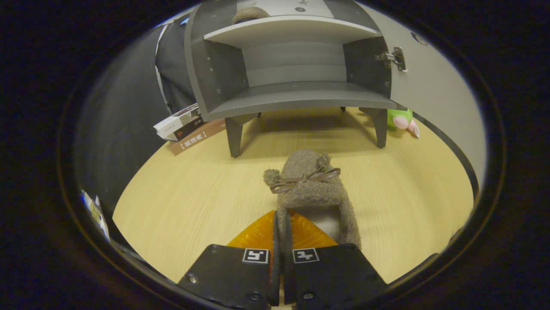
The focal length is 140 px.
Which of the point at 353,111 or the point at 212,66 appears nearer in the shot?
the point at 212,66

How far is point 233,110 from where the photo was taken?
0.678 feet

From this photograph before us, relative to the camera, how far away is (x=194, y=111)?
376mm

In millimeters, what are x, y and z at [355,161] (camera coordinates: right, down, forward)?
(150, 2, 252)

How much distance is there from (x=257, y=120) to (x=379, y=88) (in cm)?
40.4

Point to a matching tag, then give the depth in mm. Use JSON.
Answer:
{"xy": [305, 255], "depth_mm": 63}

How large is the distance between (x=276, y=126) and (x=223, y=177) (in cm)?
24.3

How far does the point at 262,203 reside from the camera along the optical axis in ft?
0.672

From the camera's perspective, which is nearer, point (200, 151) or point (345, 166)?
point (345, 166)

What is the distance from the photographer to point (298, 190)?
13.5 centimetres

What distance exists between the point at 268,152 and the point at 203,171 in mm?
157

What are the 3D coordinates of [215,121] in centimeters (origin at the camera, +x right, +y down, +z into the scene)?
(-22.2, -15.7, 43.8)

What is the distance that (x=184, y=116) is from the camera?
357 millimetres

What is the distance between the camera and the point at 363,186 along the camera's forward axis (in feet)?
0.661

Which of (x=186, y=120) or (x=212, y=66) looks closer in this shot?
(x=212, y=66)

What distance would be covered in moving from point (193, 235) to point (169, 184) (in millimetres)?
182

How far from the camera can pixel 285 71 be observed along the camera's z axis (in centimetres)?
36.7

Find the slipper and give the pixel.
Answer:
(307, 181)

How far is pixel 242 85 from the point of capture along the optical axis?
35.6 centimetres
